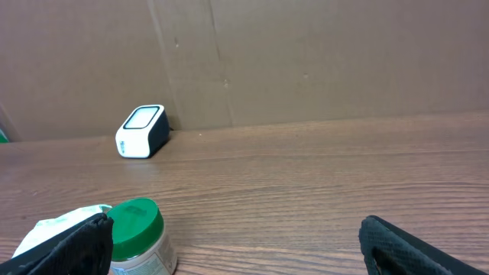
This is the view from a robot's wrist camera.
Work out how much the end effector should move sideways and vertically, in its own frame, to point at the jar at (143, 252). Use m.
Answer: left 0.099 m, then down 0.135 m
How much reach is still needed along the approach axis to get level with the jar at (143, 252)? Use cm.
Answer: 10.2 cm
